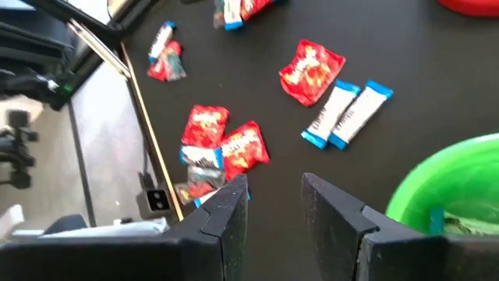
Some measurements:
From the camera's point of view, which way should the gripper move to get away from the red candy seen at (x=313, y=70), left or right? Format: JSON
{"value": "left"}
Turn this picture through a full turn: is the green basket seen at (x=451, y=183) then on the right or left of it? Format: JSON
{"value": "right"}
